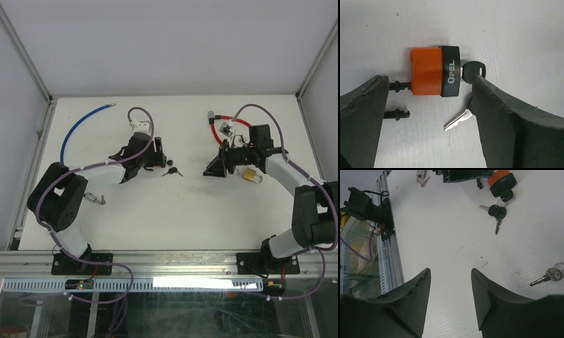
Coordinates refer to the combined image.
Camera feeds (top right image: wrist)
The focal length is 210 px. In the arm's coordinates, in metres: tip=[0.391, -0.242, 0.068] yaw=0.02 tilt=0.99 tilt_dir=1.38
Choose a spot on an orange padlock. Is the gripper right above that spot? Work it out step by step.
Orange padlock: pixel (428, 71)
Where the gripper would land: (419, 78)
Gap right in the image ≈ 0.006 m
Gap up in the image ≈ 0.006 m
Image right, in the arm's axes = (cos(yaw), sin(yaw)) = (cos(0.02), sin(0.02)) = (1.000, 0.020)
Image up, in the arm's axes = (-sin(yaw), cos(yaw)) = (-0.020, 1.000)
Move = gap right · image right + gap up · image up = 0.006 · (1.000, 0.020) + 0.006 · (-0.020, 1.000) = (0.006, 0.006) m
Goal = tip + move = (0.391, -0.242) + (0.006, 0.006) = (0.397, -0.236) m
Distance to move = √(0.006² + 0.006²) = 0.008 m
Lined up (within 0.02 m)? 0.008 < 0.02, so yes
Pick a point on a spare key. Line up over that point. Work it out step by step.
Spare key: pixel (458, 120)
Where the gripper would land: (419, 78)
Gap right in the image ≈ 0.045 m
Gap up in the image ≈ -0.042 m
Image right, in the arm's axes = (cos(yaw), sin(yaw)) = (cos(0.02), sin(0.02)) = (1.000, 0.020)
Image up, in the arm's axes = (-sin(yaw), cos(yaw)) = (-0.020, 1.000)
Move = gap right · image right + gap up · image up = 0.045 · (1.000, 0.020) + (-0.042) · (-0.020, 1.000) = (0.046, -0.041) m
Goal = tip + move = (0.391, -0.242) + (0.046, -0.041) = (0.437, -0.283) m
Distance to move = √(0.046² + (-0.041)²) = 0.062 m
Already lined up (within 0.02 m)? 0.062 ≥ 0.02, so no
